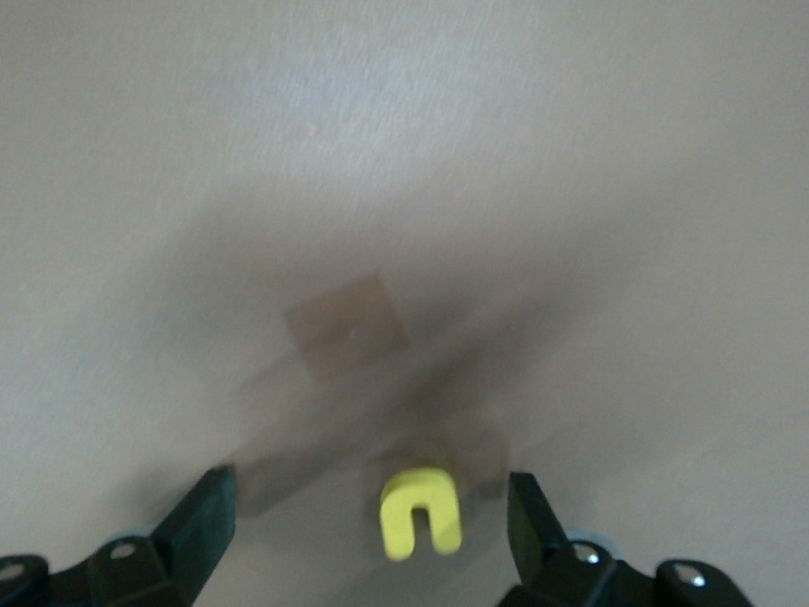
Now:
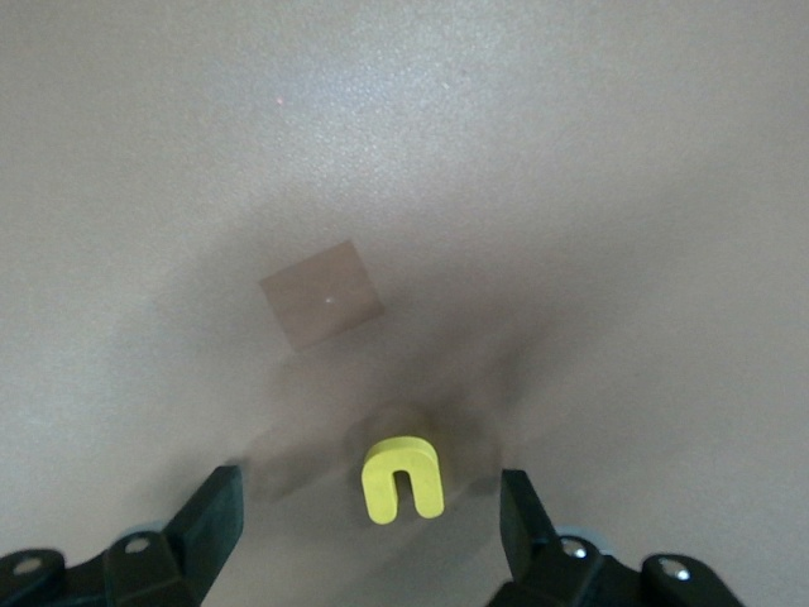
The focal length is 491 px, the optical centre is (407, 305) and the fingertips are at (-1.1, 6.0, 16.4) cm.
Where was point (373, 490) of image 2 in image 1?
[391, 526]
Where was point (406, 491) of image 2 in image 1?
[423, 526]
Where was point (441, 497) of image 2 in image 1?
[459, 532]
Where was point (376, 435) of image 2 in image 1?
[393, 465]
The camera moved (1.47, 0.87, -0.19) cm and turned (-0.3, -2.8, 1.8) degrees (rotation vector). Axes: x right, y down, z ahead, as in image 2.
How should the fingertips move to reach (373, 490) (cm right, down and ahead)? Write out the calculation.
In image 1: (391, 526)
Lens distortion: small
Corrected for the turn = (391, 526) rotated by (0.3, 2.8, -1.8) degrees = (422, 523)
Parallax in x = 422 − 373 = 49 px
Pixels from centre = 422 − 407 = 15 px
Depth = (focal length × move right − pixels from centre × move ahead) / parallax = (491 × 1.47 − 15 × (-0.19)) / 49 = (721.77 − (-2.85)) / 49 = 724.62 / 49 = 14.8 cm
Right of the camera = (x − centre x) × depth / focal length = (373 − 407) × 14.8 / 491 = -1.0 cm
Down from the camera = (y − centre y) × depth / focal length = (490 − 305) × 14.8 / 491 = 5.6 cm
Offset = (right, down, depth) − fingertips = (-1.0, 5.6, 14.8) − (-1.1, 6.0, 16.4) = (0.1, -0.4, -1.6) cm
Between the fingers? yes
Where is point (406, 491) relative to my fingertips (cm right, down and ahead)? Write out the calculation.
In image 1: (423, 526)
Lens distortion: small
Corrected for the turn = (423, 526) rotated by (0.3, 2.8, -1.8) degrees = (454, 523)
Parallax in x = 454 − 406 = 48 px
Pixels from centre = 454 − 407 = 47 px
Depth = (focal length × move right − pixels from centre × move ahead) / parallax = (491 × 1.47 − 47 × (-0.19)) / 48 = (721.77 − (-8.93)) / 48 = 730.7 / 48 = 15.2 cm
Right of the camera = (x − centre x) × depth / focal length = (406 − 407) × 15.2 / 491 = 0.0 cm
Down from the camera = (y − centre y) × depth / focal length = (491 − 305) × 15.2 / 491 = 5.8 cm
Offset = (right, down, depth) − fingertips = (0.0, 5.8, 15.2) − (-1.1, 6.0, 16.4) = (1.1, -0.2, -1.2) cm
Between the fingers? yes
